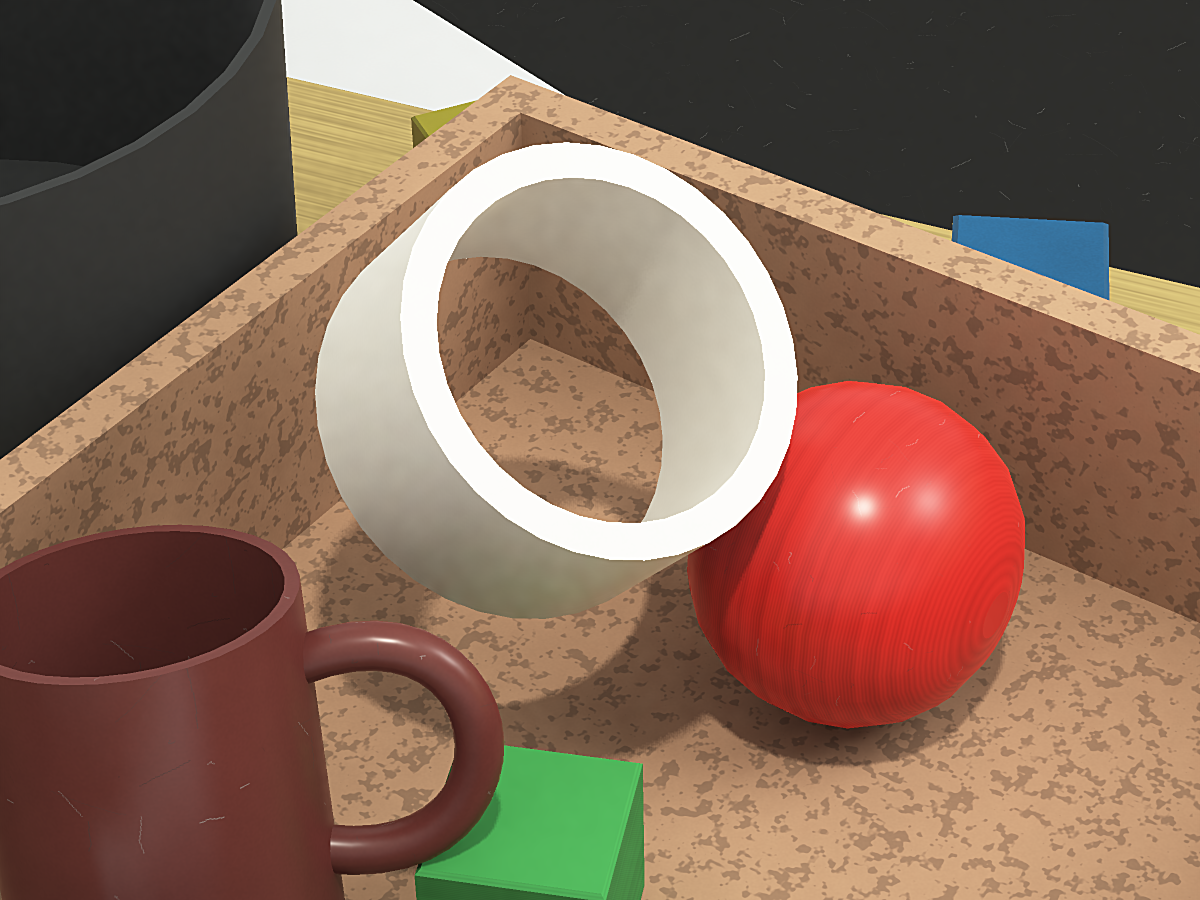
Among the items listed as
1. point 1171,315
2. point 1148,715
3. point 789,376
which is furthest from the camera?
point 1171,315

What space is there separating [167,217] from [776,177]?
0.490ft

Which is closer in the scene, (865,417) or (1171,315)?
(865,417)

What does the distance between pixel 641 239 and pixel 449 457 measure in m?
0.083

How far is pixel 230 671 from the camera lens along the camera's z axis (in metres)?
0.583

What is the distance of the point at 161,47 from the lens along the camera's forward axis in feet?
2.790

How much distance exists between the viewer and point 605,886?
24.45 inches

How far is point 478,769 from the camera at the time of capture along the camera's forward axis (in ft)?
2.013

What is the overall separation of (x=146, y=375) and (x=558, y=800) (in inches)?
5.64

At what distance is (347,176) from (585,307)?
11.8 cm

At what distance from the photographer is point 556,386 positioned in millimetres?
810

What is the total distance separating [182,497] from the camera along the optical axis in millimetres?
718

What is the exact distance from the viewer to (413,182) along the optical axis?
0.757 metres

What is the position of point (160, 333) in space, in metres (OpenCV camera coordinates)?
(-0.104, -0.028, 0.734)

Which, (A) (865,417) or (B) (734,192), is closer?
(A) (865,417)

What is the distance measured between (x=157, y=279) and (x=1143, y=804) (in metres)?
0.257

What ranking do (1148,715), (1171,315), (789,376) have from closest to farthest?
1. (789,376)
2. (1148,715)
3. (1171,315)

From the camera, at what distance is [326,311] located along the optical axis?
2.427 ft

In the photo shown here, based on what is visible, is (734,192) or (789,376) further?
(734,192)

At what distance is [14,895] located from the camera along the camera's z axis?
60.8cm

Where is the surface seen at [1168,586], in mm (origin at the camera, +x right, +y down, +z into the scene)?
(135, 32, 734)

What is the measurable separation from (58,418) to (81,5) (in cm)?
20.6

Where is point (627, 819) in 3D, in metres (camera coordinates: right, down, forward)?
(0.006, 0.076, 0.636)
